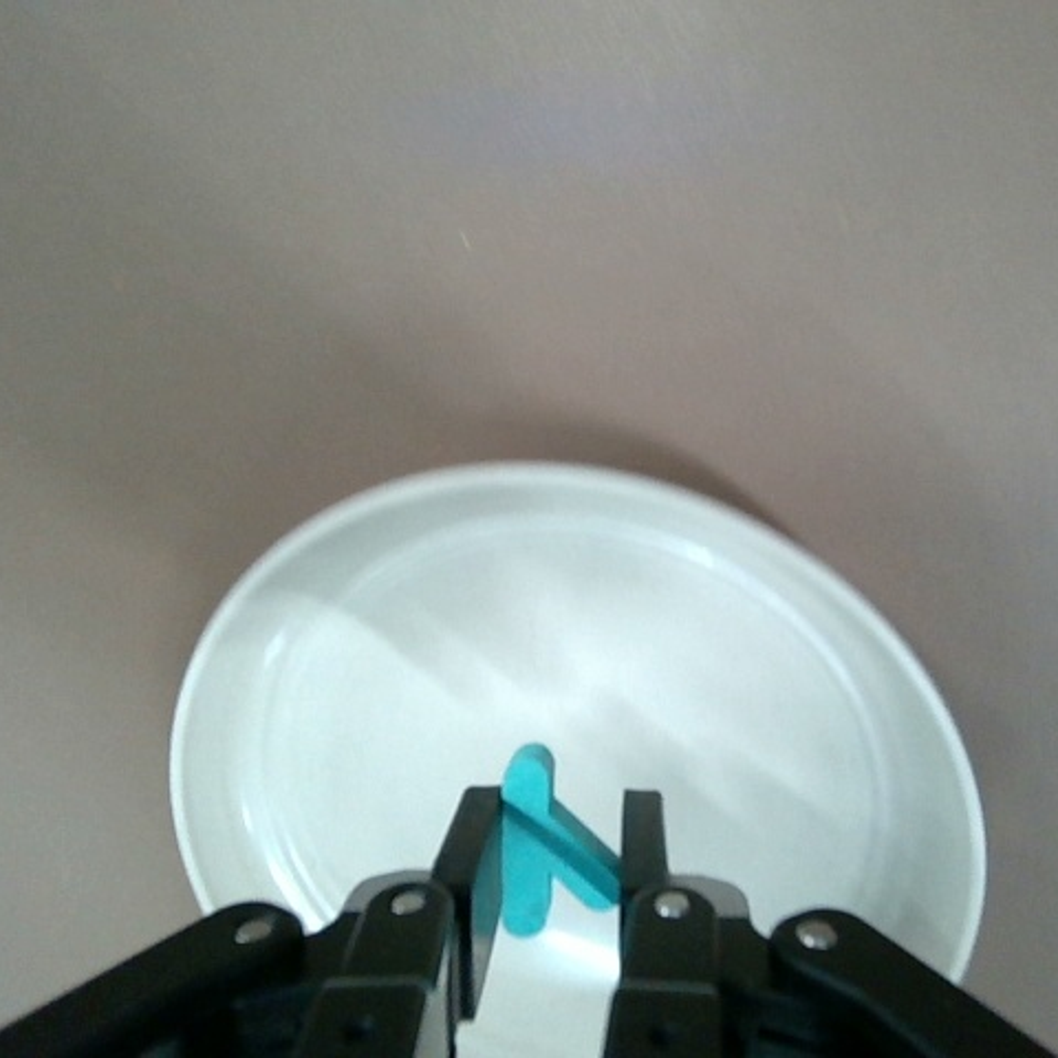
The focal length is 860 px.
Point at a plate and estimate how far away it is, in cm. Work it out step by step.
Location: (463, 616)
Edges: (186, 678), (957, 736)
Size in pixels = sqrt((957 - 186)^2 + (736 - 678)^2) = 773 px
Physical size: about 17.8 cm
Depth = focal length * physical size / size in pixels = 860 * 17.8 / 773 = 19.8 cm
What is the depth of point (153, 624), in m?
0.23
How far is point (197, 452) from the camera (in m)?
0.21
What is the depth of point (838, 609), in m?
0.18
